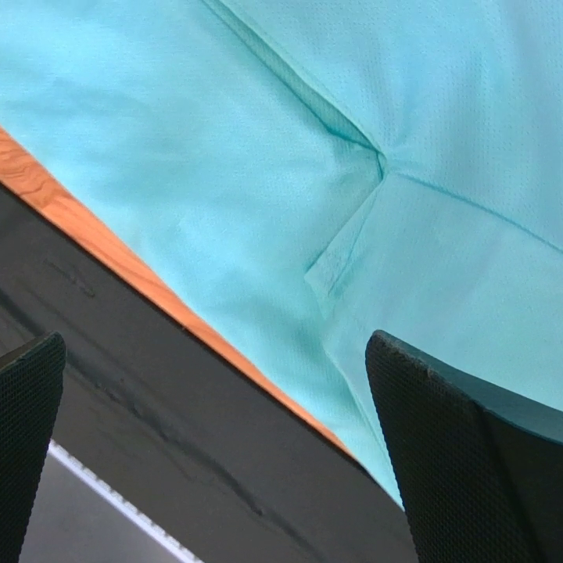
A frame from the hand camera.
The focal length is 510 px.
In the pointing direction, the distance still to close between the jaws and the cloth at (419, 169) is 7.5 cm.
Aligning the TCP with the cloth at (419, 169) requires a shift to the right.
